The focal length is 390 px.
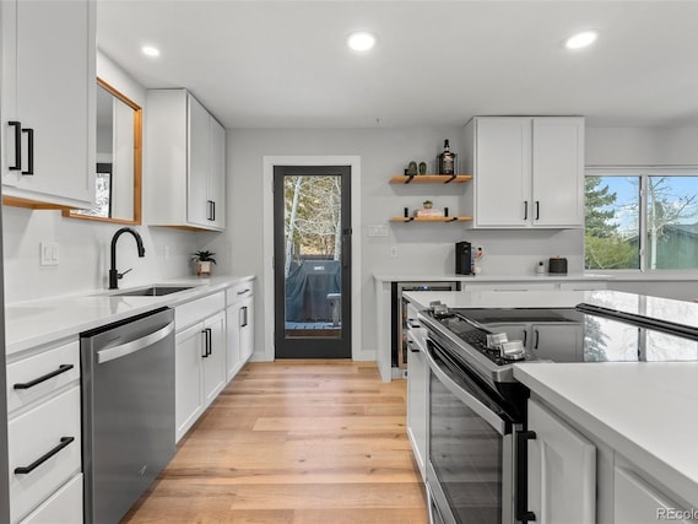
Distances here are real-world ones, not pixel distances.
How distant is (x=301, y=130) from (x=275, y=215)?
0.90 metres

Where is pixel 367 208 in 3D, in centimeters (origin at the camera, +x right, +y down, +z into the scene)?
(18, -55, 397)

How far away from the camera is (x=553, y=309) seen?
4.84 feet

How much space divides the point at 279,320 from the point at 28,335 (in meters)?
2.94

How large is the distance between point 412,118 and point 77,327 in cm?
323

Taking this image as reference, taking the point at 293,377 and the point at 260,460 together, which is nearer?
the point at 260,460

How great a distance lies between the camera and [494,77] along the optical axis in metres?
2.84

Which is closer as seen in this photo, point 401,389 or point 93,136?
point 93,136

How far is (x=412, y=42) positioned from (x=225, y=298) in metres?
2.14

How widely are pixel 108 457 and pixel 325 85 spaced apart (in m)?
2.64

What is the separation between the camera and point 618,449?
498mm

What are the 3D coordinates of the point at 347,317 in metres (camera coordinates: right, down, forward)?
(-0.02, 0.56, 3.98)

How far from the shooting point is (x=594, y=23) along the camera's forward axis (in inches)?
86.1

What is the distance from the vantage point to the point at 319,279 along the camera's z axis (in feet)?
13.1

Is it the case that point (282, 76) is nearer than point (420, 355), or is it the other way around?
point (420, 355)

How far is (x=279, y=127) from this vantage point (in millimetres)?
3898

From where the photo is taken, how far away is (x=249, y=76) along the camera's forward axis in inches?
109

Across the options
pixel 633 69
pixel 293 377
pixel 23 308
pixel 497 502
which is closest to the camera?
pixel 497 502

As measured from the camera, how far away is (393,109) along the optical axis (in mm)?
3444

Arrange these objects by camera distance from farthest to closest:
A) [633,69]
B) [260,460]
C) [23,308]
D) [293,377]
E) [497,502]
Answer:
[293,377] → [633,69] → [260,460] → [23,308] → [497,502]

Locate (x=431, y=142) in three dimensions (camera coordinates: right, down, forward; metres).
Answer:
(0.83, -1.21, 3.98)

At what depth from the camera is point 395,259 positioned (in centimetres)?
399

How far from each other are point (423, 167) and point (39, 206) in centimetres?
301
